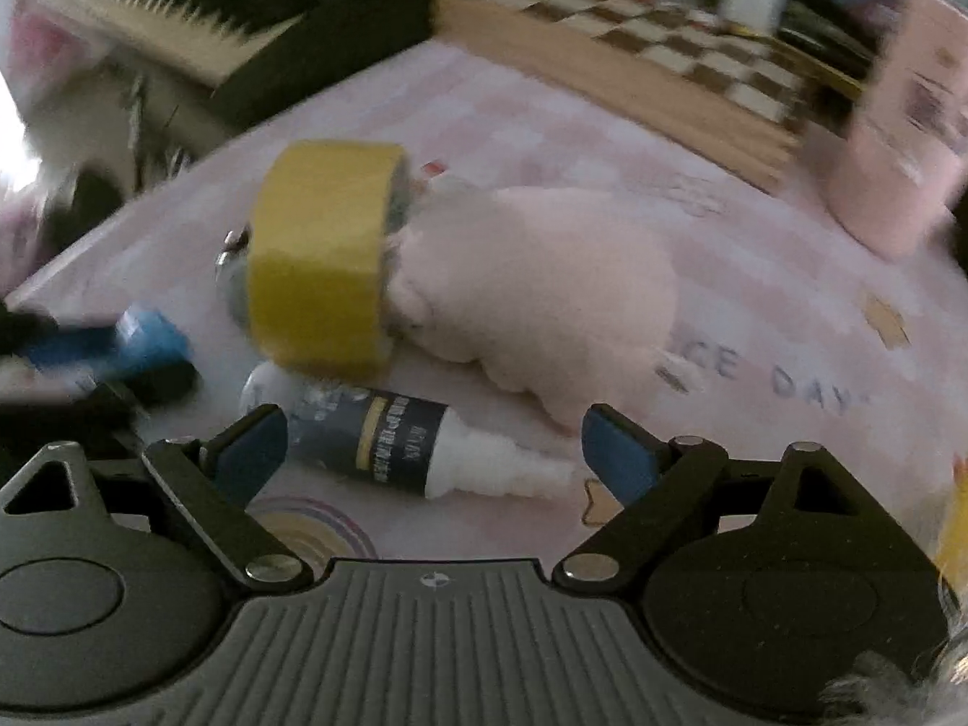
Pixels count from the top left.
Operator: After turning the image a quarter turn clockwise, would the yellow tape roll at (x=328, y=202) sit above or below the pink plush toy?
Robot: Above
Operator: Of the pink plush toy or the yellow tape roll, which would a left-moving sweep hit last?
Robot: The yellow tape roll
